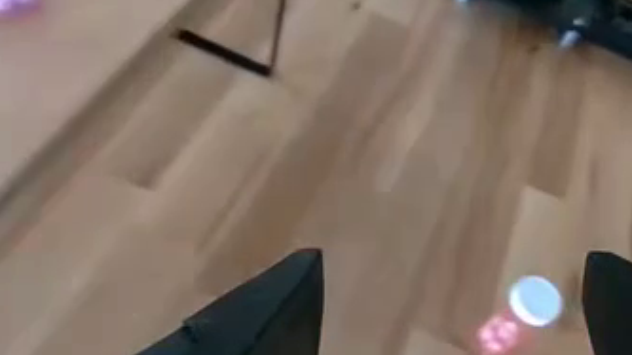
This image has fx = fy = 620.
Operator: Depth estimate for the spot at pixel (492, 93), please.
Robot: 49.1cm
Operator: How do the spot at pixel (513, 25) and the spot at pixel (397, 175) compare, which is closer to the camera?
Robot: the spot at pixel (397, 175)
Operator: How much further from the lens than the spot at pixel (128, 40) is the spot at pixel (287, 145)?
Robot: 16.9cm
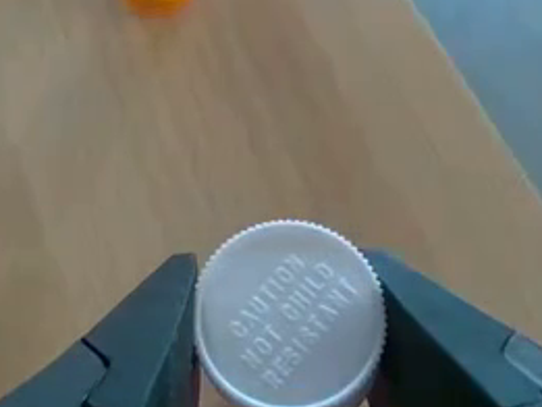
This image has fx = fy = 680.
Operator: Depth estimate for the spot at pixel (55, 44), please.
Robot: 17.6cm
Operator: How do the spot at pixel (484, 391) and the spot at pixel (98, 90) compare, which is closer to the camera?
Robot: the spot at pixel (484, 391)
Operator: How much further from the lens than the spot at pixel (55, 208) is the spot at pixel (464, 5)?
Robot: 131.1cm
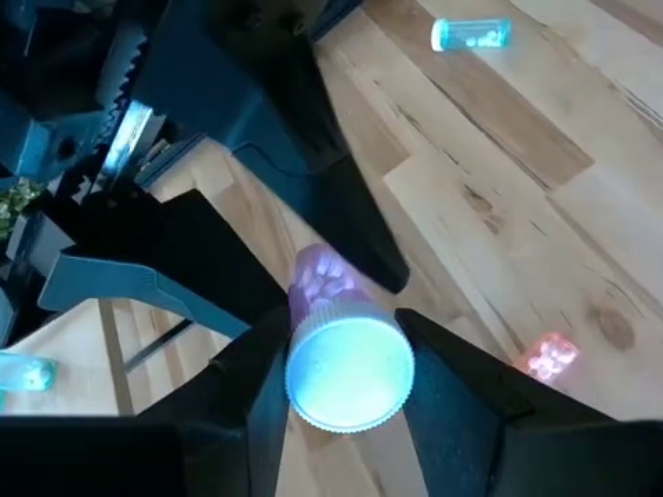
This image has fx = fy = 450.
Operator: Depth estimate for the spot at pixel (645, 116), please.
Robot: 32.9cm
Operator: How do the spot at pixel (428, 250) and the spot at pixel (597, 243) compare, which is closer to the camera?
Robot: the spot at pixel (597, 243)
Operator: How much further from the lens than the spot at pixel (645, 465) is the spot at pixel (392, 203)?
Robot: 35.8cm
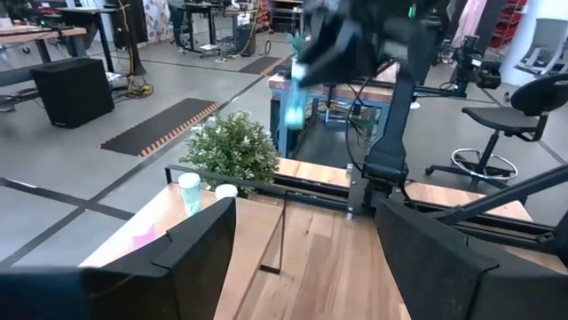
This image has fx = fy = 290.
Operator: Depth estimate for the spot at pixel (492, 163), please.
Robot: 240.4cm
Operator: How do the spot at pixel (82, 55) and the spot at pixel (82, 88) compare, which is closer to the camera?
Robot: the spot at pixel (82, 88)
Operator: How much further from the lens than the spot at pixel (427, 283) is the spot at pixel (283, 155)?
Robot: 177.1cm
